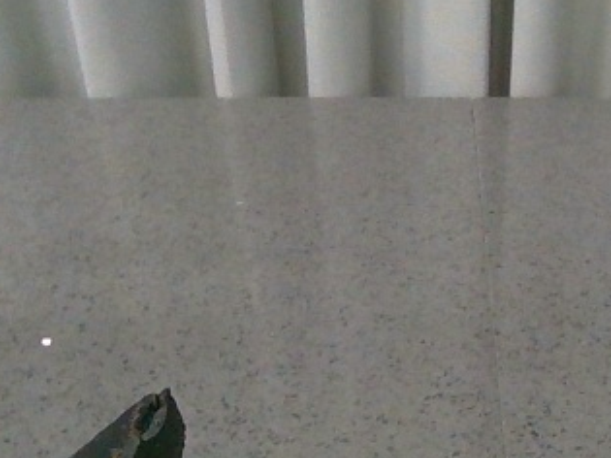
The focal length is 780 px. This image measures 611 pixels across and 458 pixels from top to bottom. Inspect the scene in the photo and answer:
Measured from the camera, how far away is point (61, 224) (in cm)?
50.2

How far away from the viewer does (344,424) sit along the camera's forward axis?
325 millimetres

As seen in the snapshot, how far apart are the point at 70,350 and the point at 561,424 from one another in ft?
0.759

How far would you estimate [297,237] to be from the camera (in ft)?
1.531

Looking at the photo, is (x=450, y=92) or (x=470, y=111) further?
(x=450, y=92)

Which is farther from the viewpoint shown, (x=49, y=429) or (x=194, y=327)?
(x=194, y=327)

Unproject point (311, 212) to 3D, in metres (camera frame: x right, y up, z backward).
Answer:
(0.005, 0.010, -0.493)

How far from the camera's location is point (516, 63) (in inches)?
26.12

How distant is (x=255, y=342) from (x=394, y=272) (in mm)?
91

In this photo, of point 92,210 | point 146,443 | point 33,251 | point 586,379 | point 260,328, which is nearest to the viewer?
point 146,443

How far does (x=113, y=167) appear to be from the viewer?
1.875 feet

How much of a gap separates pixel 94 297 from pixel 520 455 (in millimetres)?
239

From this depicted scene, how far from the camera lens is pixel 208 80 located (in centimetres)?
76.6

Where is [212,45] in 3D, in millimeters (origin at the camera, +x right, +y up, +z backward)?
(-80, 161, -696)

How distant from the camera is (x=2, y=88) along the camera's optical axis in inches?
30.00

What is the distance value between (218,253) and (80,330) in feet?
0.300

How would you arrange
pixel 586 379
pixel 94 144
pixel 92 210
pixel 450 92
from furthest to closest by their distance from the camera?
pixel 450 92 > pixel 94 144 > pixel 92 210 > pixel 586 379

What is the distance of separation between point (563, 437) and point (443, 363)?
0.067 metres

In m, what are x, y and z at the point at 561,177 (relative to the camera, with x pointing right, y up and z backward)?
(0.174, 0.035, -0.511)

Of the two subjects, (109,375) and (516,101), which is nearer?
(109,375)

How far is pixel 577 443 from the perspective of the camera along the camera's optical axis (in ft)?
0.993

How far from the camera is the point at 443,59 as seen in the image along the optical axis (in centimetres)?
67.8

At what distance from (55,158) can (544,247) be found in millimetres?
360
